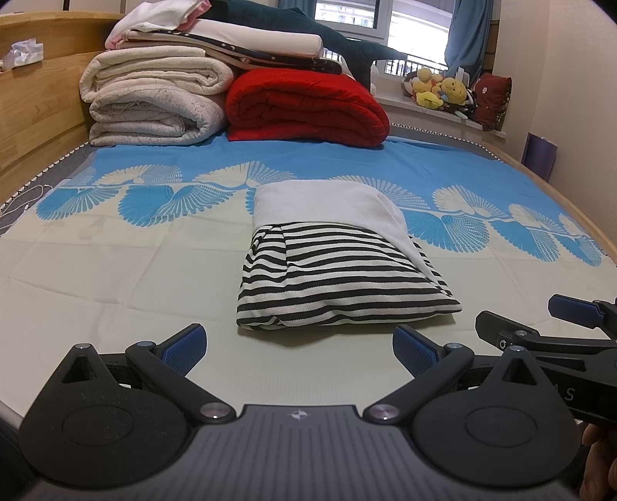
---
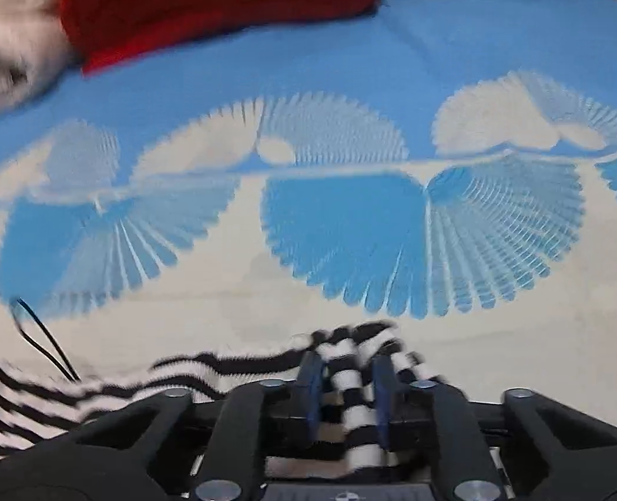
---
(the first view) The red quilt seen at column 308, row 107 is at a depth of 86.5 centimetres.
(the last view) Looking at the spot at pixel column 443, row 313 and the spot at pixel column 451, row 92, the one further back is the spot at pixel column 451, row 92.
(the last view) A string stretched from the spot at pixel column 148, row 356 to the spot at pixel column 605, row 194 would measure 36.7 centimetres.
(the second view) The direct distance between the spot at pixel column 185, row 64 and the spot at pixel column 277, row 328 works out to 53.6 centimetres.
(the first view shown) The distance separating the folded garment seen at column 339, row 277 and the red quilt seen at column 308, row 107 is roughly 75.2 centimetres.
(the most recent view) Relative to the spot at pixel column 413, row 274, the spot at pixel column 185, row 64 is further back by 36.0 centimetres.
